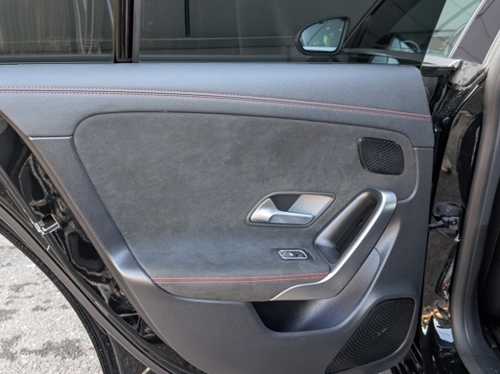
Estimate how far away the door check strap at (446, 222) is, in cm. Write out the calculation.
Endpoints: (455, 203), (447, 238)
Physical size ≈ 8.0 cm
Size in the image = sqrt((455 - 447)^2 + (238 - 203)^2) = 36 px
Focal length ≈ 530 px
Depth = focal length * physical size / size in the image = 530 * 8.0 / 36 = 117.8 cm
